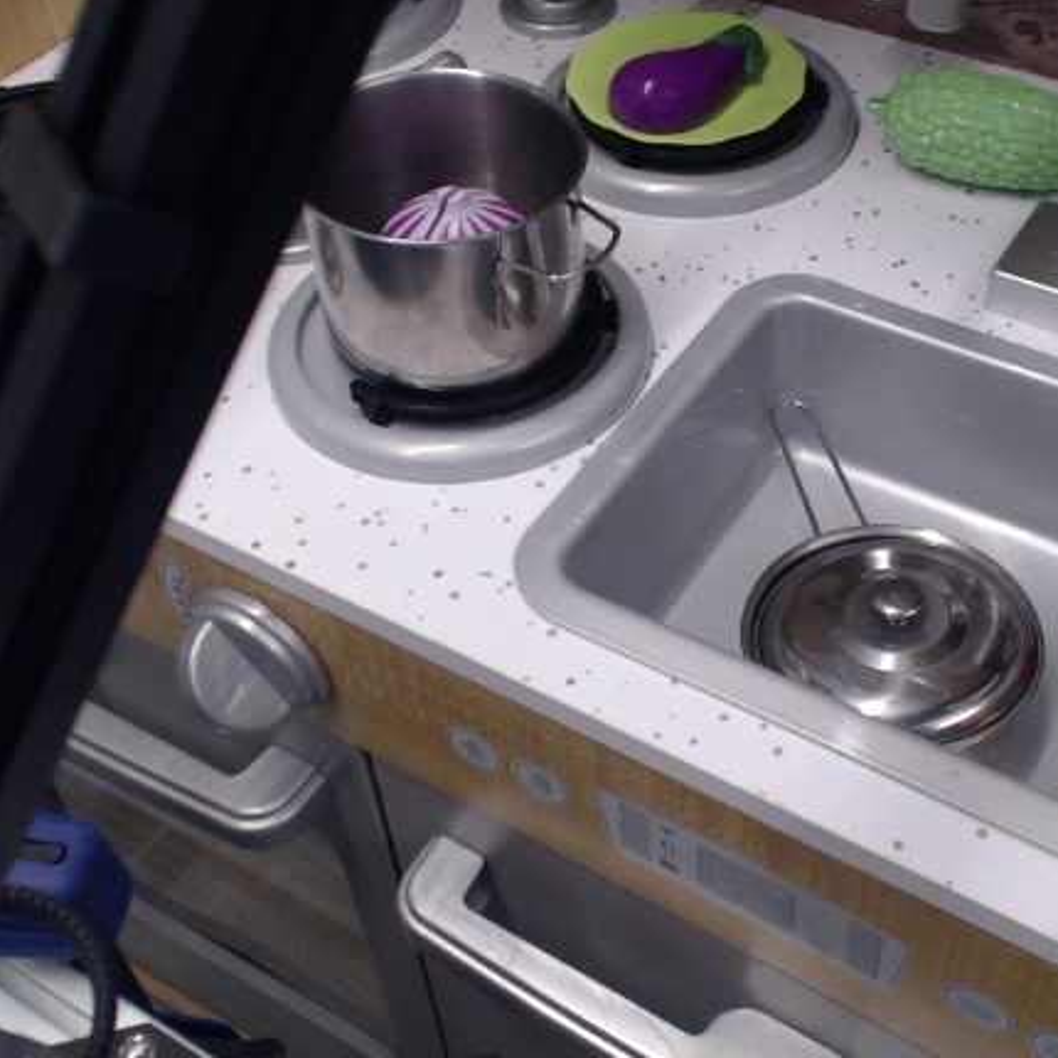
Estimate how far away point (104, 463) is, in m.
0.16
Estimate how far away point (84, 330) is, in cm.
15.3
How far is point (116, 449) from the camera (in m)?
0.16
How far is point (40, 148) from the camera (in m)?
0.16
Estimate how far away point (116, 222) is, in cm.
14.9
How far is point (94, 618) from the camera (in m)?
0.17
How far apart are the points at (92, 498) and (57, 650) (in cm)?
2.1
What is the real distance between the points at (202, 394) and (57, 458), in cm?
1.7
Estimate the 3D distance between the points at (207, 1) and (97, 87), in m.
0.02
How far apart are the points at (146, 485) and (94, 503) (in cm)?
0.6
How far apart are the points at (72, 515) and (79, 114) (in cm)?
4.3
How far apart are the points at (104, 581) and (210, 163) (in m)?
0.05
